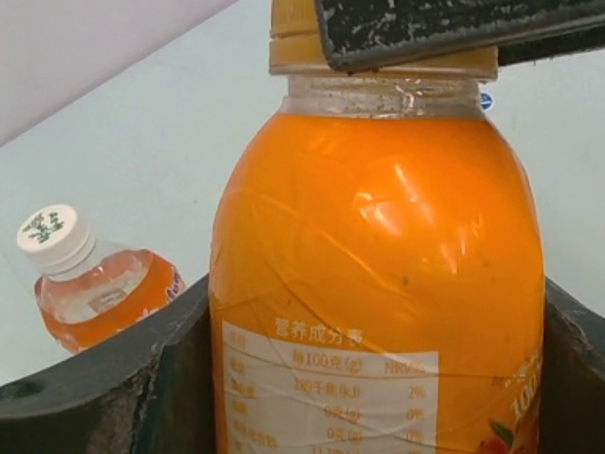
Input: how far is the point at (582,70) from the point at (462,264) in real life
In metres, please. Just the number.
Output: 0.577
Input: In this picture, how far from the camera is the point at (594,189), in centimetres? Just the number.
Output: 49.5
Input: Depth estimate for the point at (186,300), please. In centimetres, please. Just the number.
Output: 12.2
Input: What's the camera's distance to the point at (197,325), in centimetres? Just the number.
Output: 10.6
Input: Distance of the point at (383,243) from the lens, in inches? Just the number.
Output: 3.4
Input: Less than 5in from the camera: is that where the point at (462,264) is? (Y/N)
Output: Y
